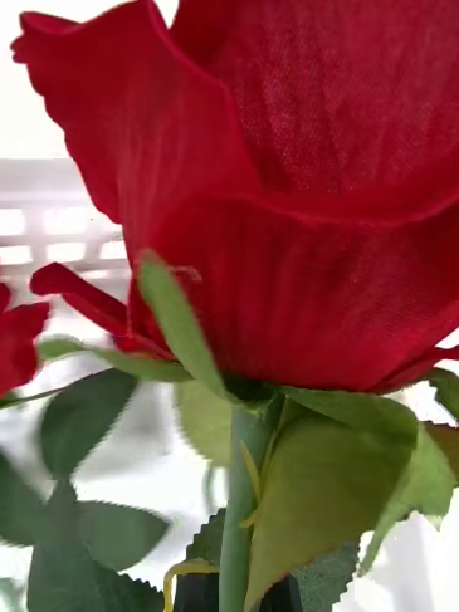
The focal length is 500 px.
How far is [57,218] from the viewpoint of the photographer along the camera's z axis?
0.20 metres

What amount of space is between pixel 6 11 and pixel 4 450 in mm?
243

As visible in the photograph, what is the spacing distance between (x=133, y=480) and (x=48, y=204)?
0.15 meters

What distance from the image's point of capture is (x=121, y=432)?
0.27 meters

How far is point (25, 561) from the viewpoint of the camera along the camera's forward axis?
23.6 cm

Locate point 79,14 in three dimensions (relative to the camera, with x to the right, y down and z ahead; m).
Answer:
(-0.088, -0.171, 0.301)

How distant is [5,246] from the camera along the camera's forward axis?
0.22 meters

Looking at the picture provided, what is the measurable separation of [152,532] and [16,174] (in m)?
0.19

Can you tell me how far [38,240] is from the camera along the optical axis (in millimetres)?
219

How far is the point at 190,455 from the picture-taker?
0.27 meters

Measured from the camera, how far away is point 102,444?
0.859ft

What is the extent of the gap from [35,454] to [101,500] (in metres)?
0.04

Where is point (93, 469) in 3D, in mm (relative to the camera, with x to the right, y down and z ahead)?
(-73, 87, 258)

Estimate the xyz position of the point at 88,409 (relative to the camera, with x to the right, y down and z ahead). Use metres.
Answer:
(-0.074, 0.055, 0.257)

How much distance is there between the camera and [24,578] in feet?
0.77

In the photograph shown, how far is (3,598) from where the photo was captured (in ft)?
0.76
